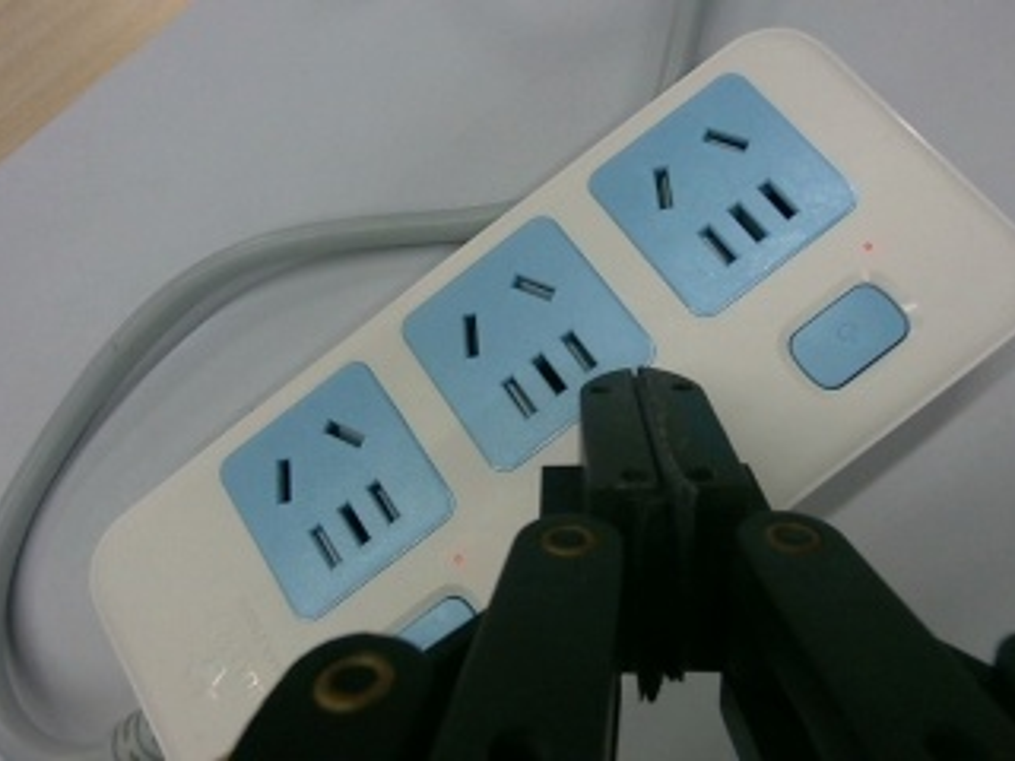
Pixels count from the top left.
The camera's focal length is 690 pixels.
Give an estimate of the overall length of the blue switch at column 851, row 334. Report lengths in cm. Around 1.8 centimetres, longest side.
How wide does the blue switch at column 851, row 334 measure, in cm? About 1.0 centimetres, judging by the image.
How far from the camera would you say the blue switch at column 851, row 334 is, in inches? Around 4.3 inches.
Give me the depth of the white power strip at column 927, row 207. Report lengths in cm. 11.1 centimetres or so.
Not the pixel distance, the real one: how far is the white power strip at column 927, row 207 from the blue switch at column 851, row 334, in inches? That's roughly 1.0 inches.
